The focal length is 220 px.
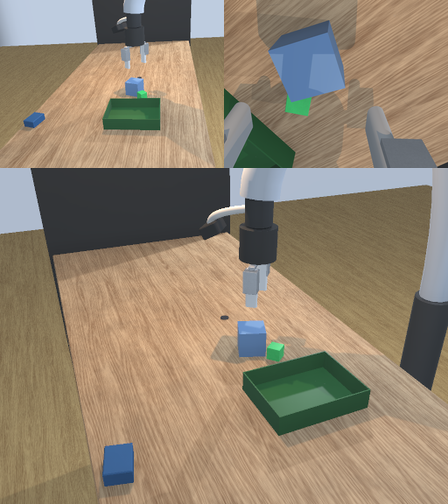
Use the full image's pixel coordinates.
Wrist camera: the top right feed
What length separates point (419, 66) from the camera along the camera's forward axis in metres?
0.251

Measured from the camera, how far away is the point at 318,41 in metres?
0.182

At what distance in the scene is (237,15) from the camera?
224mm

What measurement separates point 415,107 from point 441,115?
0.038m

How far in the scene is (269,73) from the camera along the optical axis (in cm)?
25.3

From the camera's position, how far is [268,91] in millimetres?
264

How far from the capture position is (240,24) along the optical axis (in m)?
0.228

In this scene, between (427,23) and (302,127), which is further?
(302,127)

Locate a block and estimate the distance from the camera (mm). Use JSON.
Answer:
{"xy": [308, 62], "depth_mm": 190}

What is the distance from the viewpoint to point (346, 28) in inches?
9.09

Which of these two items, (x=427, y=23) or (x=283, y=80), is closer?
(x=283, y=80)

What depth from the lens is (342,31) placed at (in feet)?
0.762

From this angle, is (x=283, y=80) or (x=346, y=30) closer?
(x=283, y=80)

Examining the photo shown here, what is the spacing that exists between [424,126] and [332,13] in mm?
186

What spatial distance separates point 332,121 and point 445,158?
17.1 centimetres

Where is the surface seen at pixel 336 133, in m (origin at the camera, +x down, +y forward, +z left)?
(0.067, 0.294, -0.001)

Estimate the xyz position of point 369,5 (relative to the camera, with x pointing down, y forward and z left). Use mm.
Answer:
(-78, 221, -34)

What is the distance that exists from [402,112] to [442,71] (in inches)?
2.67
